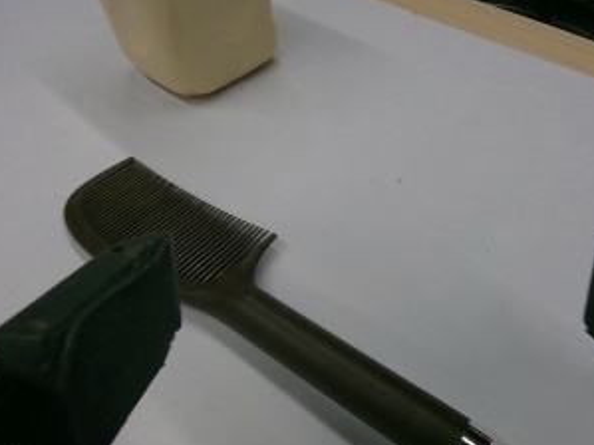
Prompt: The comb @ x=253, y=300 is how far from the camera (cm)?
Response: 16.6 cm.

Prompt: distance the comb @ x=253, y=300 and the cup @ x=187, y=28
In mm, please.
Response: 155 mm.

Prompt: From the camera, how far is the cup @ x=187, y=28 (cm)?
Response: 23.6 cm.

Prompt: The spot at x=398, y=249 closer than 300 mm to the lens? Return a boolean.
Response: True

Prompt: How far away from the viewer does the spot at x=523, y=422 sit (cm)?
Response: 14.0 cm.

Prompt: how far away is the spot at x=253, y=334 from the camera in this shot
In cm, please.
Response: 16.1 cm.

